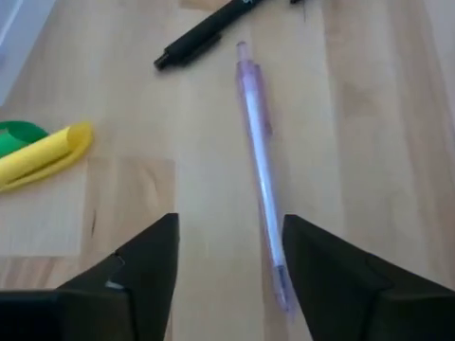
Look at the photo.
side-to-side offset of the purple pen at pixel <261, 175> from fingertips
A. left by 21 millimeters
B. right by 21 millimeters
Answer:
B. right by 21 millimeters
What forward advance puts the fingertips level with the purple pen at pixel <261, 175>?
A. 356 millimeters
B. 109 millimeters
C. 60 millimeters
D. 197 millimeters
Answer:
C. 60 millimeters
